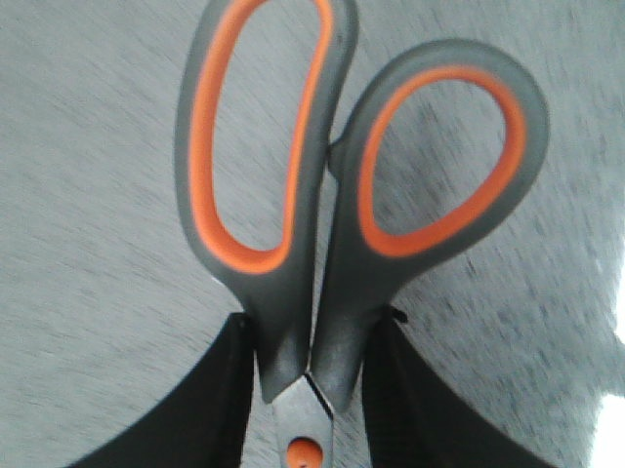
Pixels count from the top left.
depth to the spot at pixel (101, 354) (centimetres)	32.6
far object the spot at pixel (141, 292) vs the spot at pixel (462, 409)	spot at pixel (141, 292)
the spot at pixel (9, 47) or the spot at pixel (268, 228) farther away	spot at pixel (9, 47)
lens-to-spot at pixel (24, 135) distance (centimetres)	36.6
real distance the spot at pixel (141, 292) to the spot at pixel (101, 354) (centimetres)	5.4
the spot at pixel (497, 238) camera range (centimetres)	22.8
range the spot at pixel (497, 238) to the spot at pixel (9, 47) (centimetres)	38.1
